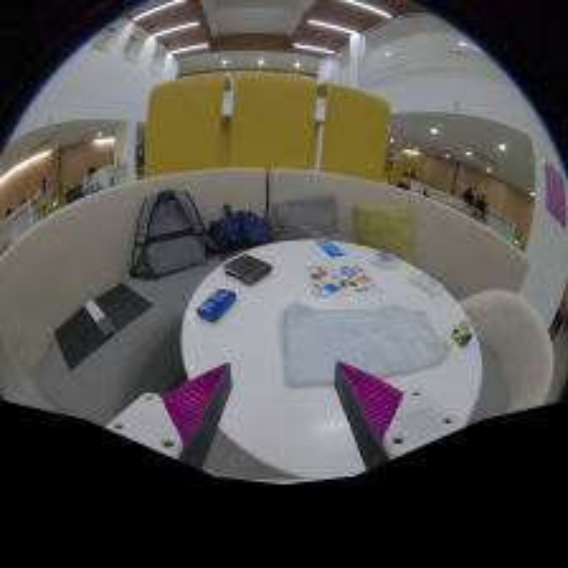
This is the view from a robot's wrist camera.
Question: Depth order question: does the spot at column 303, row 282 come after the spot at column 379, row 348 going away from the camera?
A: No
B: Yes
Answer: B

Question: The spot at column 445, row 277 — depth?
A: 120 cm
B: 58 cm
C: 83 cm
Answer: A

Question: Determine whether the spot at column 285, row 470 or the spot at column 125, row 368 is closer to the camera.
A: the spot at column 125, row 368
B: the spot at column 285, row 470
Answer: B

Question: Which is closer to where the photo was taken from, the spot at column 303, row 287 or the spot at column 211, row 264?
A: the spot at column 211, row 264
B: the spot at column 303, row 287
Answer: B

